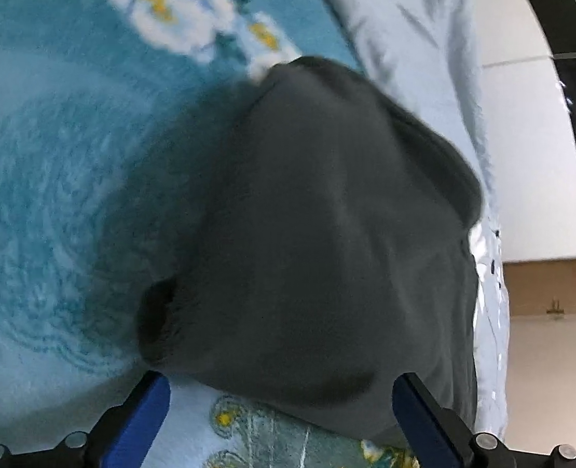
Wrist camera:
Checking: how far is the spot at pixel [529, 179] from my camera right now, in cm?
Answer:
123.0 cm.
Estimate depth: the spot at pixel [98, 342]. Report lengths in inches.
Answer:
3.9 in.
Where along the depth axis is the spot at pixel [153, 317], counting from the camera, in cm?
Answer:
11.5 cm.
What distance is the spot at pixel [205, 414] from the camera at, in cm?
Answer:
12.5 cm.
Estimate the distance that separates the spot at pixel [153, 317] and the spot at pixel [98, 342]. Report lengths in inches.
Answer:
1.0 in.
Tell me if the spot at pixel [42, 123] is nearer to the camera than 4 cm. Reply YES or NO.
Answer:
NO.
